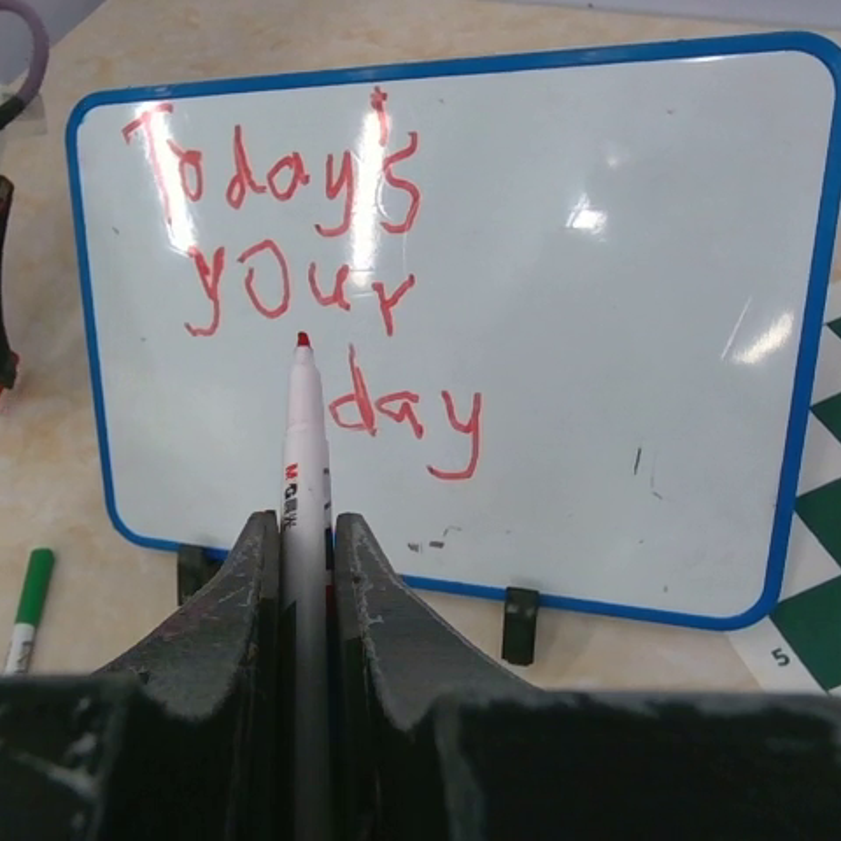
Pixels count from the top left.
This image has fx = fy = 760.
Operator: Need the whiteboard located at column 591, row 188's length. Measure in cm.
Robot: 29.4
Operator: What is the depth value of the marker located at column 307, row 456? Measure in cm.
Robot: 15.1
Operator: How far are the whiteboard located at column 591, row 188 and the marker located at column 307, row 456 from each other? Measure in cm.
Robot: 16.9
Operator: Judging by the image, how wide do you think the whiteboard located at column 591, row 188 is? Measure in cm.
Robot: 20.9
